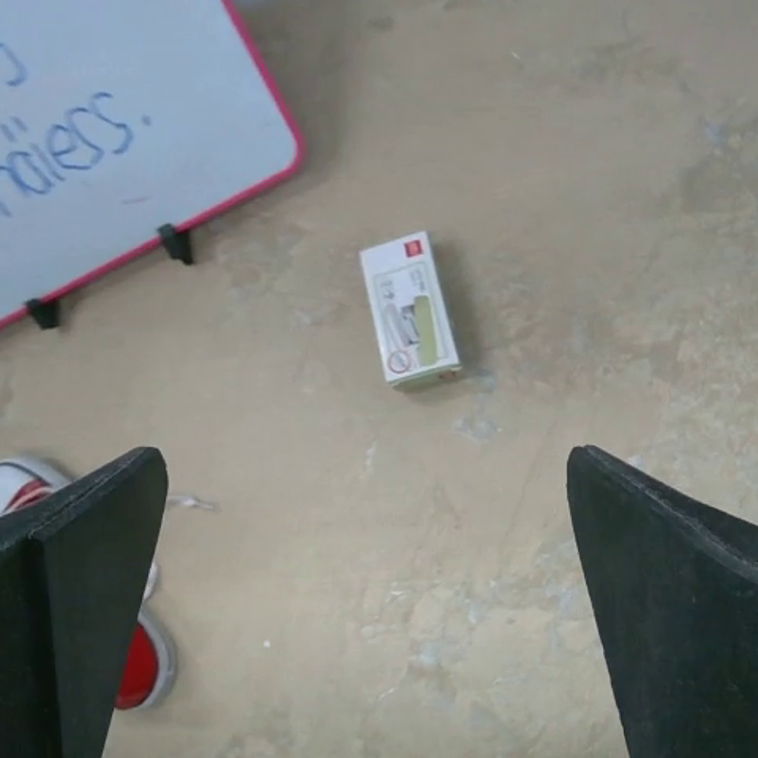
Suppose a fan blew on the sneaker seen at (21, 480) from the side that faces the centre of the picture. Which way would it get pushed, right or left?
=> Left.
Scanning the photo from its right edge to its left, does the centre come before or after the sneaker?
=> Before.
